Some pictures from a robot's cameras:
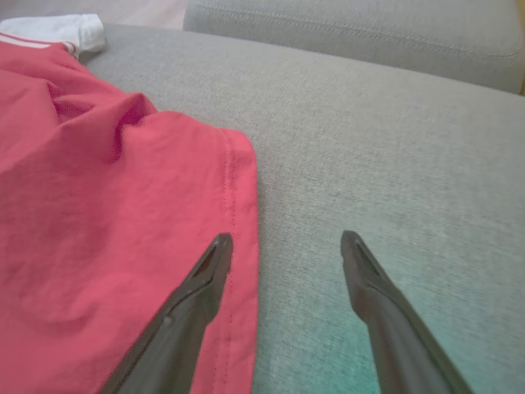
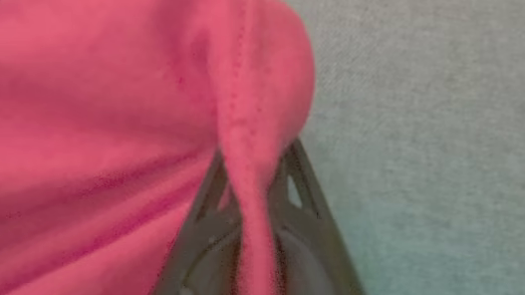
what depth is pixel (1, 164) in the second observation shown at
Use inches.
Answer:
Approximately 5.2 inches.
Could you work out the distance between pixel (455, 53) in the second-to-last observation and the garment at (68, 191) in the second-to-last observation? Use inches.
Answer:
Roughly 18.1 inches in a straight line.
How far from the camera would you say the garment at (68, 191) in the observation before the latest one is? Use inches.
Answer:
About 5.7 inches.
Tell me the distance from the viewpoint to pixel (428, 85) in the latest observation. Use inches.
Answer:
The depth is 6.7 inches.
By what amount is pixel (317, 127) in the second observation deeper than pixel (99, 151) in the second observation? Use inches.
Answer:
1.3 inches farther.
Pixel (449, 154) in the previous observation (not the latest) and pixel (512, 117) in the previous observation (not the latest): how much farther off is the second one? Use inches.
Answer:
The gap is 1.1 inches.
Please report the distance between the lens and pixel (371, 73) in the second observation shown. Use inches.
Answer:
6.7 inches, roughly.
